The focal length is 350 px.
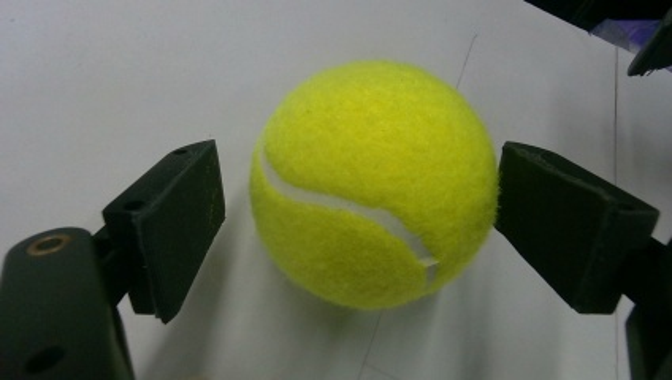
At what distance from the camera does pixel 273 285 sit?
113mm

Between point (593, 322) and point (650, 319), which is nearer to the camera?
point (650, 319)

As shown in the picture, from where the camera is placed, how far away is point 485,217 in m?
0.077

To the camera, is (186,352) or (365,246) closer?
(365,246)

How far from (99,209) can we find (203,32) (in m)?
0.089

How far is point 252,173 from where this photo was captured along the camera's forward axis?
0.084 meters

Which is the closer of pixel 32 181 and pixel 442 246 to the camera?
pixel 442 246

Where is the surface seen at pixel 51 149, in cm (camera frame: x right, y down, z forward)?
(-9.4, -1.3, 11.3)

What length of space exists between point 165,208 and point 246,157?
2.43 inches

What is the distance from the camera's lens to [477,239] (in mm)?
78

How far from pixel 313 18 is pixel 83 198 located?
131mm

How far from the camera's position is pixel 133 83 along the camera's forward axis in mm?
132

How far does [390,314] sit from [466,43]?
0.528 feet

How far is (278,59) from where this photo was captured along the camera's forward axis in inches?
6.14

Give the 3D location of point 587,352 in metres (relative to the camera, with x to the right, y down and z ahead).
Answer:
(0.097, 0.063, 0.132)

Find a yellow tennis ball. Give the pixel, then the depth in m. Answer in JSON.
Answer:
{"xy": [373, 182], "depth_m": 0.067}

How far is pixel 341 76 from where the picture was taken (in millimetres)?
78

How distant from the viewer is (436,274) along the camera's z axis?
0.247 ft
